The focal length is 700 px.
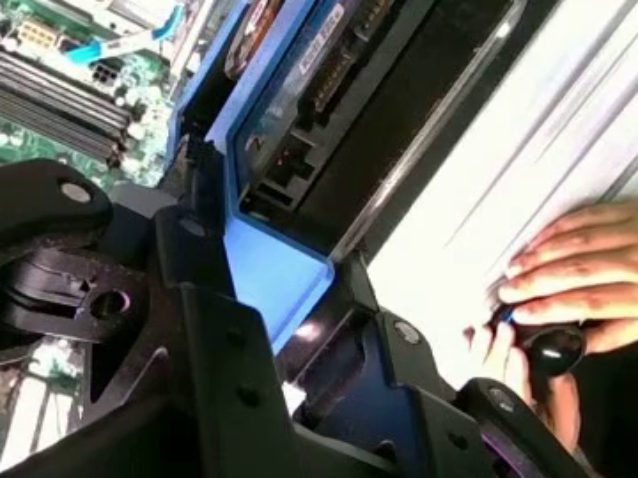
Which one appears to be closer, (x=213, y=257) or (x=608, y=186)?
(x=213, y=257)

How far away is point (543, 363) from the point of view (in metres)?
0.500

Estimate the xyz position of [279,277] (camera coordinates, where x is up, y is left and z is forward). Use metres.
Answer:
(-0.008, 0.008, 0.138)

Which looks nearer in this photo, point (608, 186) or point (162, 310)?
point (162, 310)

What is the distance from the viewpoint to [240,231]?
0.133 m

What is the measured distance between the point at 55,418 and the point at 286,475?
1.427 ft

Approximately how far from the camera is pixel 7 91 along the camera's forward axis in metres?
0.378

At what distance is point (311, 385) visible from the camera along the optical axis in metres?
0.131

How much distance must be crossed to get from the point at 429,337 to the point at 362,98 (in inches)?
16.60

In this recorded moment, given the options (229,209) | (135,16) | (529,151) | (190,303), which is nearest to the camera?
(190,303)

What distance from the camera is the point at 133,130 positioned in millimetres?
396

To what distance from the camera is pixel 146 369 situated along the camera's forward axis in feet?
0.309

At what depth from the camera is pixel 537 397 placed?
1.704 feet

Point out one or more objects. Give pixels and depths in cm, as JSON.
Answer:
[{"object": "disk", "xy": [342, 25], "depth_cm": 13.0}]

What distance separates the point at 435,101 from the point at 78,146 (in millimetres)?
312

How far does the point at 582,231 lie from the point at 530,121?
8.3 centimetres

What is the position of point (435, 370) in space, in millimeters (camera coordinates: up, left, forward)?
(-23, -20, 123)

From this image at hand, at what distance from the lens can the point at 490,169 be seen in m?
0.478
